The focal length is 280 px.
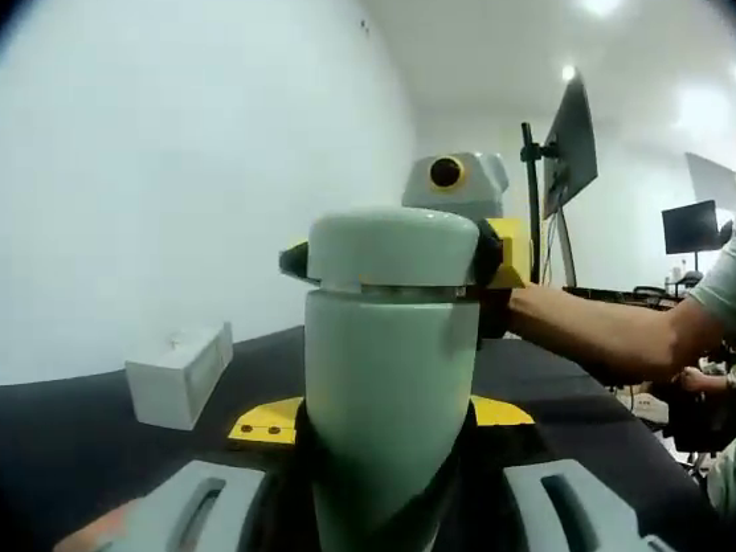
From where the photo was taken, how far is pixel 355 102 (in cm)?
109.0

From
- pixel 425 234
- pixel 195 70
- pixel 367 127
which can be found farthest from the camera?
pixel 367 127

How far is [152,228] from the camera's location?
0.36 metres

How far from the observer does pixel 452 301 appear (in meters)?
0.07

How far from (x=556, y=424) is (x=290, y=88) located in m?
0.95

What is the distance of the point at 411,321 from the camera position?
68 millimetres

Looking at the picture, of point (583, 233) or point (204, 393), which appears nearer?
point (204, 393)

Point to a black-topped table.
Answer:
[68,422]

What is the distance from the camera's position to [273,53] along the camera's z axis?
22.40 inches

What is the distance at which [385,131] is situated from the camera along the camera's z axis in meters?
1.48

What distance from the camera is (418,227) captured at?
6.9cm

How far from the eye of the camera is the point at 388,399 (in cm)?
7.0

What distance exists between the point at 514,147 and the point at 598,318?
2.47 meters

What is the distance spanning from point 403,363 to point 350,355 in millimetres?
14

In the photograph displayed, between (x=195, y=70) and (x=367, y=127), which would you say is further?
(x=367, y=127)

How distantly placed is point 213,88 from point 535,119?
264.8 cm

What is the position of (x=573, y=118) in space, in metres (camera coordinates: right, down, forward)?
(0.577, -0.448, 0.535)

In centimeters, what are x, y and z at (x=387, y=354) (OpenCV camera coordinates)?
(0.5, 2.0, 6.9)
